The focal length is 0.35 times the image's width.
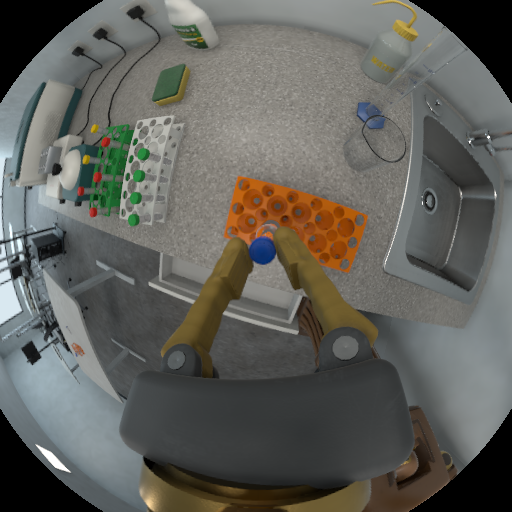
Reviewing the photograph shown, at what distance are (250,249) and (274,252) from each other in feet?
0.057

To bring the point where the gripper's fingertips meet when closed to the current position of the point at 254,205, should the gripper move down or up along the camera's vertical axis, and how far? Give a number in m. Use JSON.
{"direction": "up", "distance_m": 0.079}

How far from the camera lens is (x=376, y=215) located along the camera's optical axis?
0.886ft

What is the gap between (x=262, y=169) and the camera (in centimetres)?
27.8

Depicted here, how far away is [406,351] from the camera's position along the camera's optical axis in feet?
1.955

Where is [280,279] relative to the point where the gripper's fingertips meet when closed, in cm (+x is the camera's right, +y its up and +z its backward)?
(4.0, -4.8, -19.0)

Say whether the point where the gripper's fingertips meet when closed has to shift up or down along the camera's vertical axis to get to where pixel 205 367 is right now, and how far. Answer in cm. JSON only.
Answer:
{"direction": "down", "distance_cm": 5.3}

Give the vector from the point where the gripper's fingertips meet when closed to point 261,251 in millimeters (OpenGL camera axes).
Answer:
(-1, -2, 7)

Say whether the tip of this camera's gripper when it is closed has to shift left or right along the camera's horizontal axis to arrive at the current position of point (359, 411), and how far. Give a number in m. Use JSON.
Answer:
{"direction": "right", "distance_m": 0.017}

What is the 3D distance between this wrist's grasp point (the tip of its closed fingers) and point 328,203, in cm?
15.8

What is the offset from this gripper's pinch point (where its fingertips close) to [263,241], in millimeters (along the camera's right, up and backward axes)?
(0, 5, 9)

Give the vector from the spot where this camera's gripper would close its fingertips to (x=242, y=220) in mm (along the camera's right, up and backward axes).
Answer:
(-28, 55, -166)

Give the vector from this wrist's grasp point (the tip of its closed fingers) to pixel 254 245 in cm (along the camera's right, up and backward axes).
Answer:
(-0.6, 0.2, 0.7)

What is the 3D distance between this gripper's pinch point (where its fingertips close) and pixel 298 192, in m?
0.144

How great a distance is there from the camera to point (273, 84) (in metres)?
0.226

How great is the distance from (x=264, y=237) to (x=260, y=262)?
19mm

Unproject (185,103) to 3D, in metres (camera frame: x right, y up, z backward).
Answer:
(-0.144, 0.312, -0.253)

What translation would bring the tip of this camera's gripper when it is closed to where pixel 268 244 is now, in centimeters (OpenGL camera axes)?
(0.4, 0.3, 0.9)

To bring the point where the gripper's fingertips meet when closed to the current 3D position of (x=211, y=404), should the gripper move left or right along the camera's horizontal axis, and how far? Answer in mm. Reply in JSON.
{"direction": "left", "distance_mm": 17}

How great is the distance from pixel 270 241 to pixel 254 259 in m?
0.018
